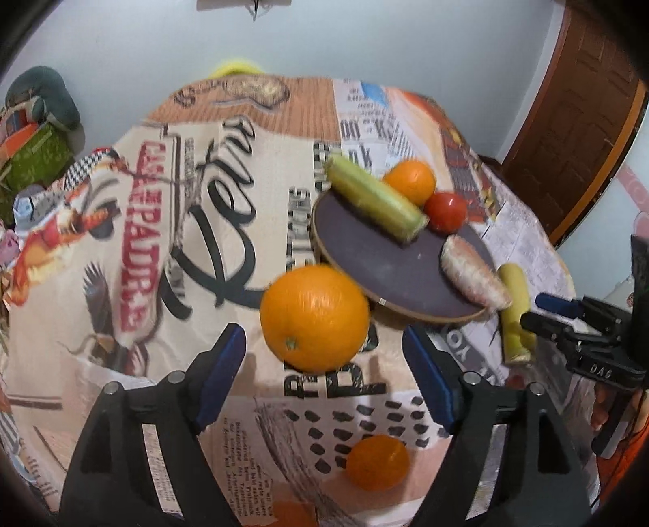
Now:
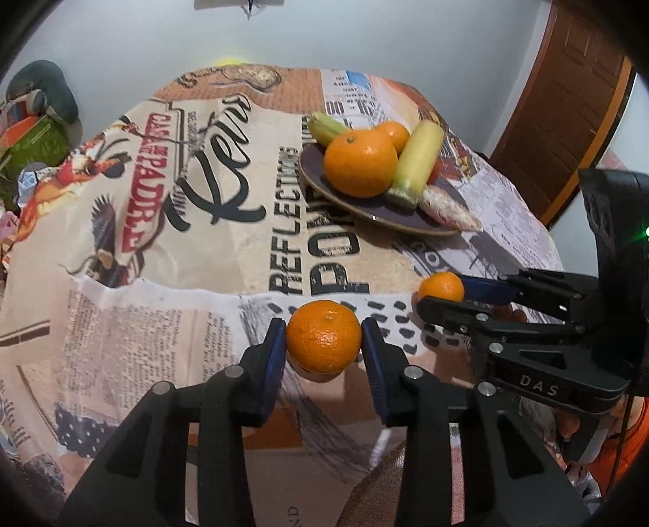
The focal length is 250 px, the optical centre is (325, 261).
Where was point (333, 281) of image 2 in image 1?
[349, 383]
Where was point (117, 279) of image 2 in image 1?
[122, 363]
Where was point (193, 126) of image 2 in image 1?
[190, 159]
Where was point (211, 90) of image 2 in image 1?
[210, 110]
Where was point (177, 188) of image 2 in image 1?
[173, 262]
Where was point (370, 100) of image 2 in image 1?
[388, 120]
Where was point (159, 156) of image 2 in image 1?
[152, 205]
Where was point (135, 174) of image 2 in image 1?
[125, 236]
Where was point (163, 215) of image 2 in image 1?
[160, 302]
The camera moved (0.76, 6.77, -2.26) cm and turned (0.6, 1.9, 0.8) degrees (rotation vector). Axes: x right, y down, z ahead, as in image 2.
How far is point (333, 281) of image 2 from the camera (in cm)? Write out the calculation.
Same point in image 1: (349, 383)
Lens distortion: too large to triangulate
Depth ≈ 17.7 cm
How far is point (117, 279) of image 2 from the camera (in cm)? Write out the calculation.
Same point in image 1: (122, 363)
Lens distortion: too large to triangulate
Depth ≈ 14.6 cm
